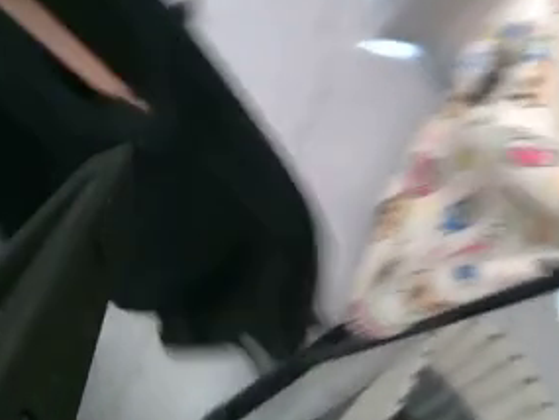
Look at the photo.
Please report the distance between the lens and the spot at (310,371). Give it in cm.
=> Around 119.2cm.
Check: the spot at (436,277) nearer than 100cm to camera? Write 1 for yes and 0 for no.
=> 1
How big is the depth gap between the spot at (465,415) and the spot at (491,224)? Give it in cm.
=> Around 42.8cm.
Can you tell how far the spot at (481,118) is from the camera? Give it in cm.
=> Around 52.5cm.
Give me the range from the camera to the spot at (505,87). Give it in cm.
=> Around 51.3cm.
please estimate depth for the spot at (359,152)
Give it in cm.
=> Around 138.8cm.
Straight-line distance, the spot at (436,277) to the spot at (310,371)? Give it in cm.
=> Around 70.0cm.
